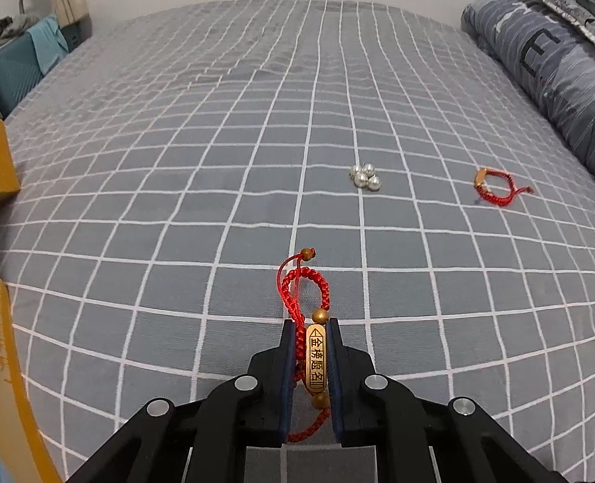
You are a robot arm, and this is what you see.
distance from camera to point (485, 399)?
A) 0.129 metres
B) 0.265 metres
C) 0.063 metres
A
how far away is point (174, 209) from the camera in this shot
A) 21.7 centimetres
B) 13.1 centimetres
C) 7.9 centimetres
A
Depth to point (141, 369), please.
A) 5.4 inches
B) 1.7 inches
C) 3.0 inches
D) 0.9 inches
A
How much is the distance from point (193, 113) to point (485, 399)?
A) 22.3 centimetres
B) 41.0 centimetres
B
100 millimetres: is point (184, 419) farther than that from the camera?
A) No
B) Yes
A
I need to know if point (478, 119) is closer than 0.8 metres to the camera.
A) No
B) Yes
B
